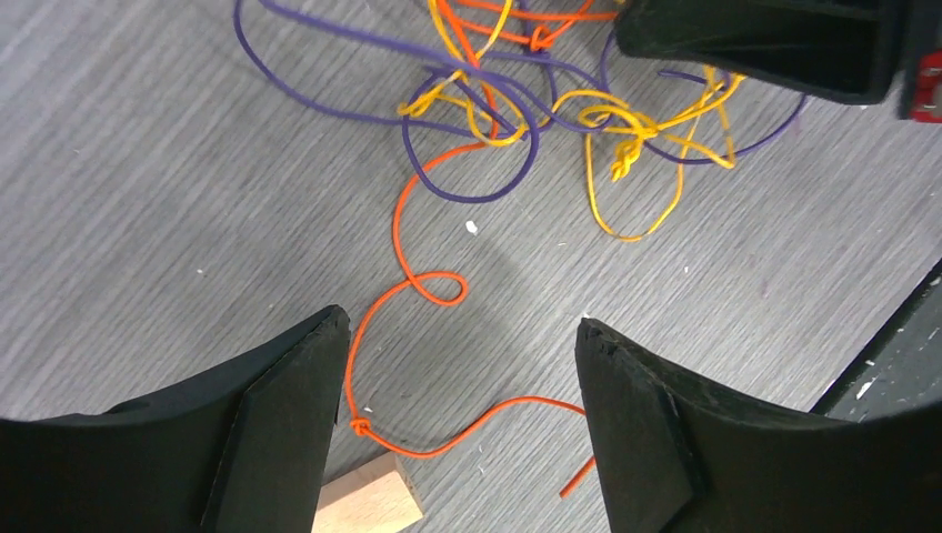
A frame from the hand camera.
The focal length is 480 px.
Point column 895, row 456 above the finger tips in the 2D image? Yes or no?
no

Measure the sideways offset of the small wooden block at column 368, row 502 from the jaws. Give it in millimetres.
left 35

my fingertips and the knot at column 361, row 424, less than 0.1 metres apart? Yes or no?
yes

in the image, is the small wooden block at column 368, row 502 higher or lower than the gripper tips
lower

